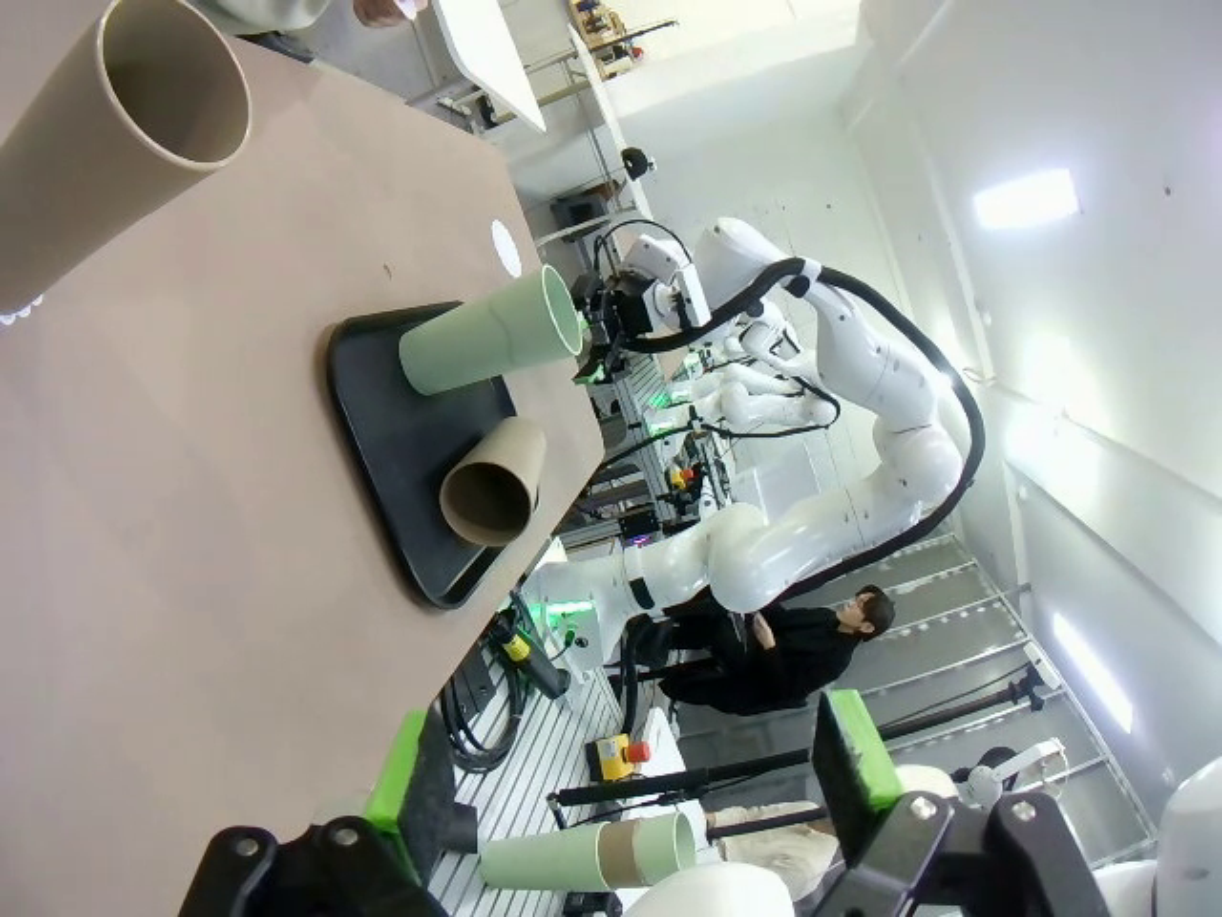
Does the pale mint-green tumbler at x=524, y=325 fit in 10 cm of space side to side? Return a boolean. Answer: True
what length is the pale mint-green tumbler at x=524, y=325
Use cm. Answer: 17.2 cm.
Say the depth of the black tray. Use cm. Answer: 61.1 cm or so.
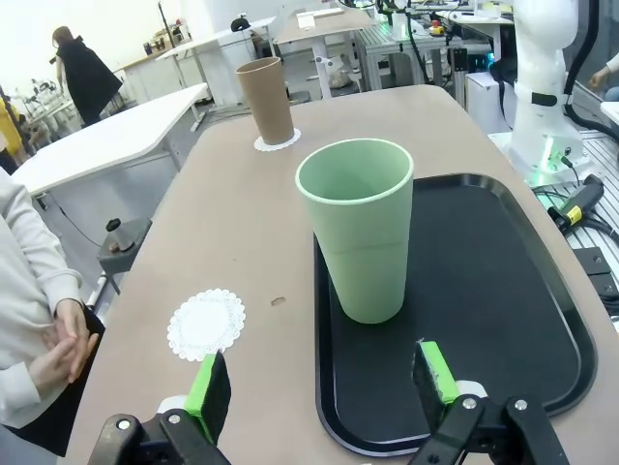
Does the mint green cup at x=355, y=183 fit in 11 cm of space side to side? Return a boolean. Answer: True
Say the depth of the brown cup at x=261, y=77. Use cm. Answer: 56.8 cm or so.
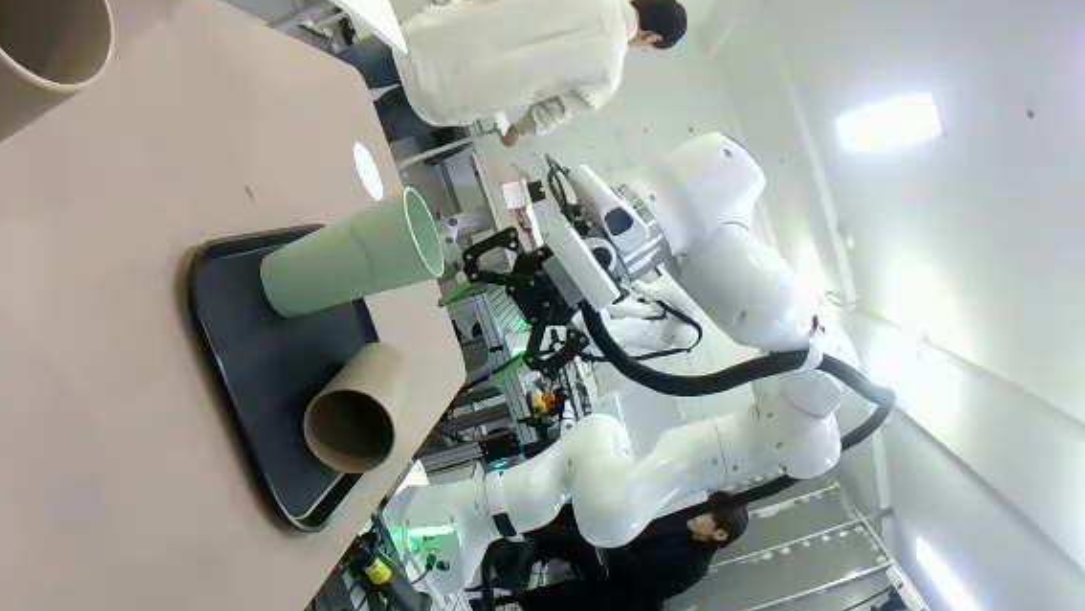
Does the tan cup at x=351, y=420 fit in 7.4 cm of space side to side? Return a boolean. Answer: False
Say the depth of the tan cup at x=351, y=420. Use cm. Answer: 68.8 cm or so.
